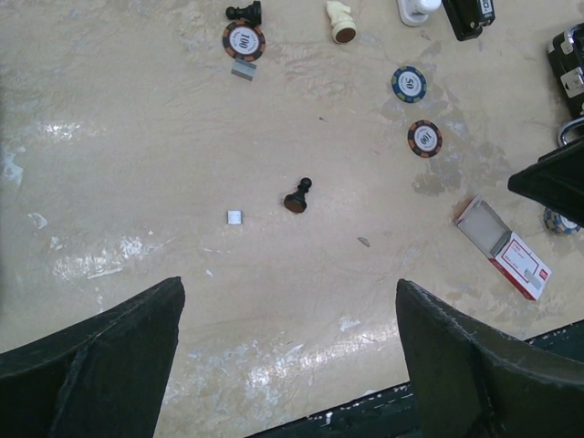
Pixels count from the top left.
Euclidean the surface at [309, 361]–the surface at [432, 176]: 0.222 m
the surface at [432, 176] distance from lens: 0.402 m
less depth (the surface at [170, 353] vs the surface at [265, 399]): the surface at [170, 353]
